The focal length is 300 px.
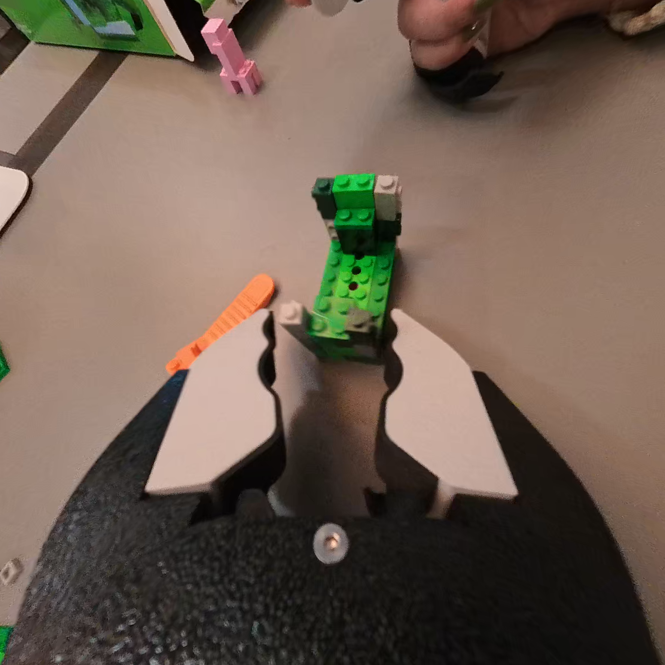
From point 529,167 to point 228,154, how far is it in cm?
19.0

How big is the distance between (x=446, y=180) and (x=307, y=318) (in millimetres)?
118

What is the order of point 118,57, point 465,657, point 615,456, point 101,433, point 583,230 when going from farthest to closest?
point 118,57
point 101,433
point 583,230
point 615,456
point 465,657

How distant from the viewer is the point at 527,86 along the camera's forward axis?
17.4cm

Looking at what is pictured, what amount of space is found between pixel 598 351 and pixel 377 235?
103 mm

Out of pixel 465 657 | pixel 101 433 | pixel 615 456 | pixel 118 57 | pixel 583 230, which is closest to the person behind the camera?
pixel 465 657

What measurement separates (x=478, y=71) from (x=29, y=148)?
38.7 centimetres

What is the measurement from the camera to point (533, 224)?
147 millimetres

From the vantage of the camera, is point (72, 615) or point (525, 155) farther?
point (525, 155)

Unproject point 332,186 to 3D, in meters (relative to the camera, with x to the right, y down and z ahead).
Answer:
(0.000, -0.060, 0.124)

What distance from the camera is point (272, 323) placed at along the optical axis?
0.398 feet

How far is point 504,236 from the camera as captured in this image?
0.15m

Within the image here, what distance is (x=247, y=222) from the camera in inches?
7.49

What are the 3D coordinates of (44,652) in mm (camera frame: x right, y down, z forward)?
(-40, 44, 41)

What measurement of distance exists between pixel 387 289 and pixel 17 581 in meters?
0.23

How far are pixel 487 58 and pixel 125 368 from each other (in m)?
0.29

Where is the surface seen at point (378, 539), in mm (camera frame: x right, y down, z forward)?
(8, 34, 50)

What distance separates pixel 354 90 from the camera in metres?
0.21

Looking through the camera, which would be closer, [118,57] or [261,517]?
[261,517]

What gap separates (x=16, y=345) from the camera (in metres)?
0.20

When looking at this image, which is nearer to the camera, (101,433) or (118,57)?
(101,433)

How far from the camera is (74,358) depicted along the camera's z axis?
0.19m

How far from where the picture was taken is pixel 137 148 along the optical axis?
242 millimetres
